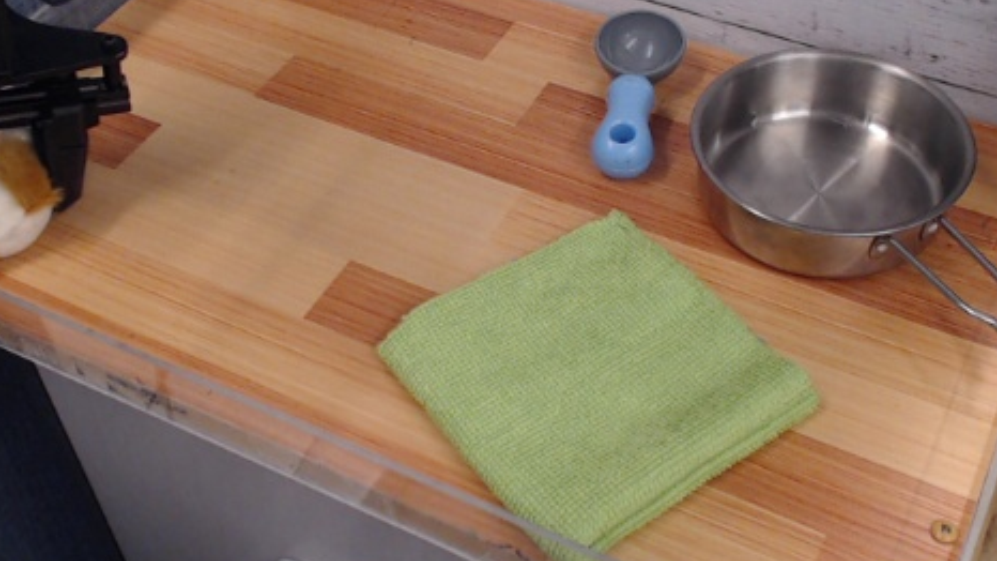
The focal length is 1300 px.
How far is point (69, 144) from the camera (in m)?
0.462
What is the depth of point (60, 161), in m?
0.467
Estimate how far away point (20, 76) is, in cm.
43.9
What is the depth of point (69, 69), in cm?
44.7
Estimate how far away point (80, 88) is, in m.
0.458
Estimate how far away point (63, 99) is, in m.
0.454
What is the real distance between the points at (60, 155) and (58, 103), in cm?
2.1
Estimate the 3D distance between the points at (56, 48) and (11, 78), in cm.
2.1
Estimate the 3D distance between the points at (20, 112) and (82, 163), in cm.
2.8
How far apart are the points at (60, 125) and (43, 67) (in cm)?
2.2
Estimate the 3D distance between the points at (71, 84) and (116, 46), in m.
0.021
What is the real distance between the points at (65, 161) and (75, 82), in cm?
3.1
